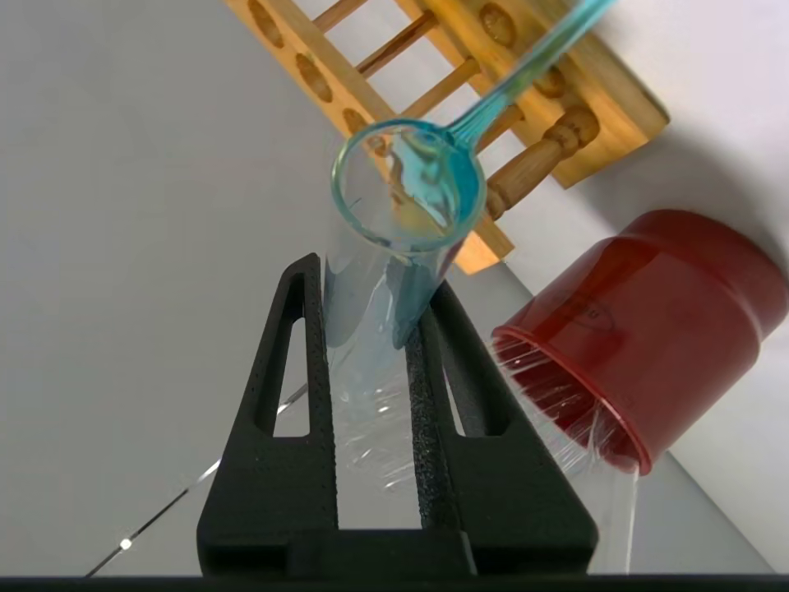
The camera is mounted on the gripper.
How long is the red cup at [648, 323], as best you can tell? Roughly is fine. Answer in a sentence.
It's about 4 inches long.
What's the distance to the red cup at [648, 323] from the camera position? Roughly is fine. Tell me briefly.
Maybe 8 inches.
